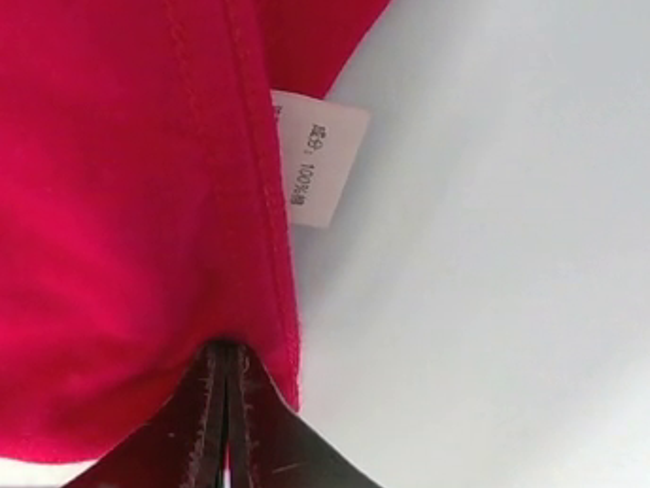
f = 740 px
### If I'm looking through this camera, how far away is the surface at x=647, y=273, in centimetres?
Approximately 16.2cm

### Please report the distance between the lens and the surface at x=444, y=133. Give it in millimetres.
Approximately 134mm

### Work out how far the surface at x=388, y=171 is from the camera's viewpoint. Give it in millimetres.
Approximately 136mm

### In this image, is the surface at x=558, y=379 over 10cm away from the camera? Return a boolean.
True

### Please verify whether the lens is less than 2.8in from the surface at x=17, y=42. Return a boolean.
False

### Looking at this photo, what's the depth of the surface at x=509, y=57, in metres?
Approximately 0.128m

